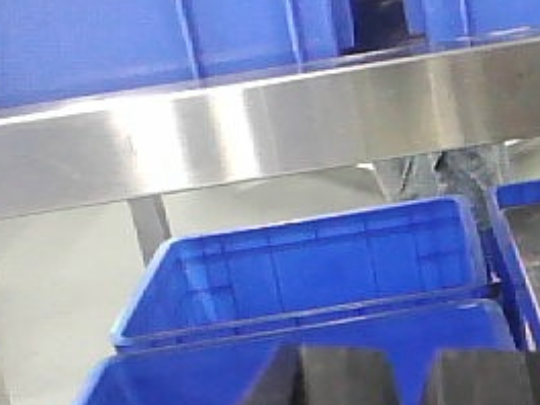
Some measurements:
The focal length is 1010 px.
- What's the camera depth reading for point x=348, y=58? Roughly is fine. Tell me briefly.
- 0.62 m, roughly.
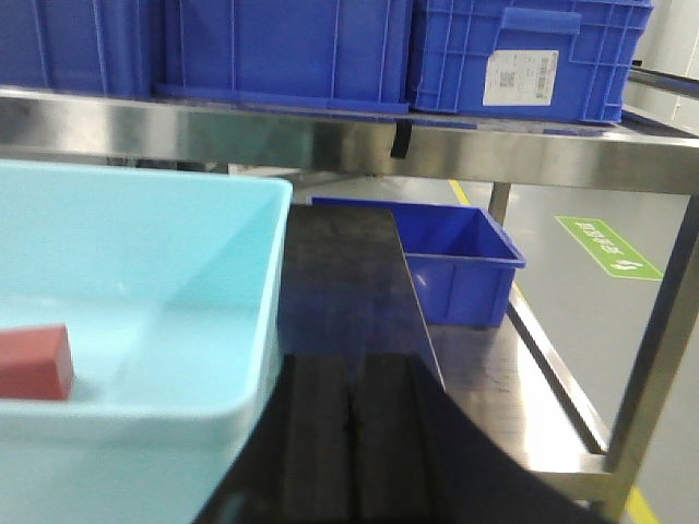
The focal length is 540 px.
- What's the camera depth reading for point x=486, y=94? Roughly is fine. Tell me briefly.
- 0.78 m, roughly.
